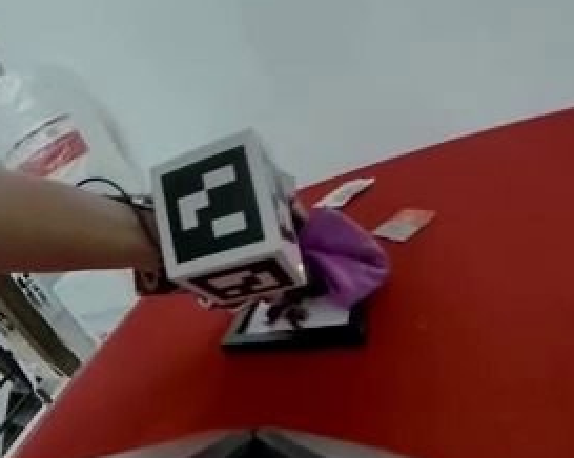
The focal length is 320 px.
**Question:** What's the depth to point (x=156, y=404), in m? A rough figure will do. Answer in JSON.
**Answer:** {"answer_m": 0.28}

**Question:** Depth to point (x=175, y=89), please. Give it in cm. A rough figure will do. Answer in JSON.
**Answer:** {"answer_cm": 74}

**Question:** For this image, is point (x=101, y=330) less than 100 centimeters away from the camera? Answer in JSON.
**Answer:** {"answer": true}

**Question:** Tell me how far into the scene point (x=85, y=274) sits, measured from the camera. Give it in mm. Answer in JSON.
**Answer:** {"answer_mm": 625}

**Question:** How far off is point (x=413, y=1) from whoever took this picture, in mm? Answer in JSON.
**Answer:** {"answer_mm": 564}

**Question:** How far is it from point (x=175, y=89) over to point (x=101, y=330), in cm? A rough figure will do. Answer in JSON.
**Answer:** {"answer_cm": 65}

